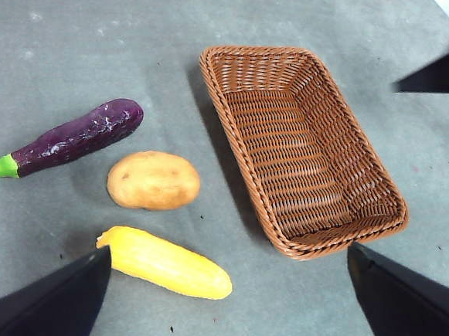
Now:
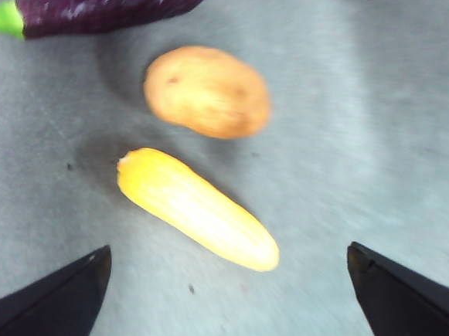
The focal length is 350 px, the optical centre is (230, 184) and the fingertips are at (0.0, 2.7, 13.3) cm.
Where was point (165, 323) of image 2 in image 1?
out of view
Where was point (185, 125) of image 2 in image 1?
[141, 206]
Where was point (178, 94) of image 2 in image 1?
[130, 185]
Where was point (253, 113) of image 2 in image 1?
[187, 184]
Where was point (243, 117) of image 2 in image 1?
[180, 188]
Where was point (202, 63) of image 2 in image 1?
[143, 160]
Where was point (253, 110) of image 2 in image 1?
[187, 182]
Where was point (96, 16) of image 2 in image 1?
[66, 150]
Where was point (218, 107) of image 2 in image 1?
[160, 186]
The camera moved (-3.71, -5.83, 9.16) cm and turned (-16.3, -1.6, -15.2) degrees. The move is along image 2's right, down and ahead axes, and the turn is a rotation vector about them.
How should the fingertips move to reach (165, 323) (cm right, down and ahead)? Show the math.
Same point in image 1: out of view, so can't triangulate
Depth by eye ≈ 25.5 cm
Right of the camera = (x - centre x) · depth / focal length = (165 - 230) · 25.5 / 350 = -4.7 cm
Down from the camera = (y - centre y) · depth / focal length = (323 - 184) · 25.5 / 350 = 10.1 cm
From the fingertips = (right, down, depth) - fingertips = (-4.7, 10.1, 25.5) - (0.0, 2.7, 13.3) = (-4.7, 7.4, 12.2) cm
Between the fingers? no
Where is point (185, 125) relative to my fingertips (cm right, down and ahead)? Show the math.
Same point in image 1: (141, 206)
Lens distortion: small
Corrected for the turn = (141, 206) rotated by (16.3, 1.6, 15.2) degrees = (159, 83)
Parallax in y = 83 - 125 = -42 px
Pixels from centre = 83 - 184 = -101 px
Depth = (focal length · move down - pixels from centre · move ahead) / parallax = (350 · (-5.83) - (-101) · 9.16) / (-42) = (-2040.5 - (-925.16)) / (-42) = -1115.34 / (-42) = 26.6 cm
Right of the camera = (x - centre x) · depth / focal length = (185 - 230) · 26.6 / 350 = -3.4 cm
Down from the camera = (y - centre y) · depth / focal length = (125 - 184) · 26.6 / 350 = -4.5 cm
From the fingertips = (right, down, depth) - fingertips = (-3.4, -4.5, 26.6) - (0.0, 2.7, 13.3) = (-3.4, -7.2, 13.3) cm
Between the fingers? no
